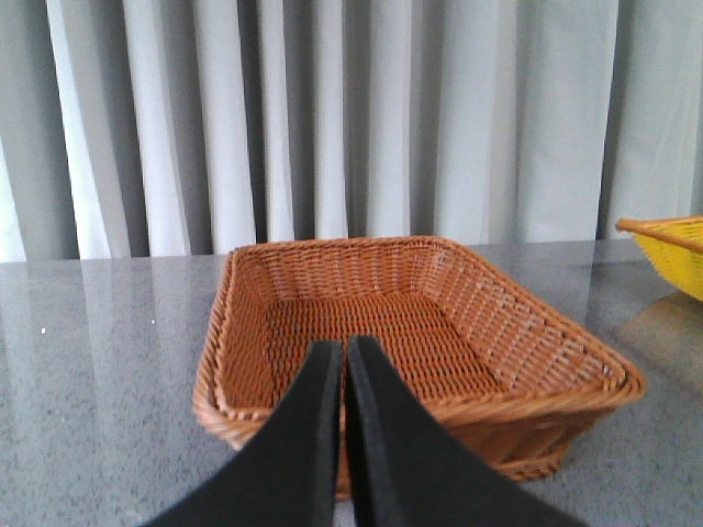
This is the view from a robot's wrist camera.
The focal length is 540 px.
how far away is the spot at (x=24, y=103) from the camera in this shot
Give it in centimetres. 69.3
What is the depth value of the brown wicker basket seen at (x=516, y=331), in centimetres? 40.1
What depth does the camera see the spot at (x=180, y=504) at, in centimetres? 6.1
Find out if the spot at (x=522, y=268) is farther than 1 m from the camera no
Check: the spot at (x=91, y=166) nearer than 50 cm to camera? no
